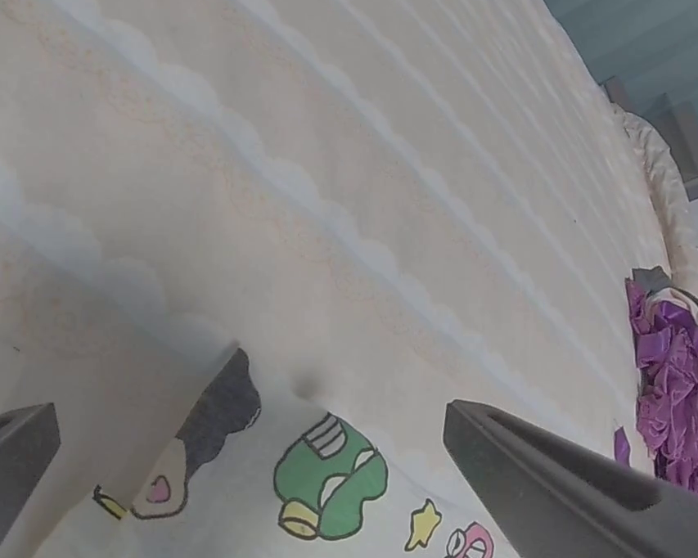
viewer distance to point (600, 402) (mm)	396
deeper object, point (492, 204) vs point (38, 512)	point (492, 204)
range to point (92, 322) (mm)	107
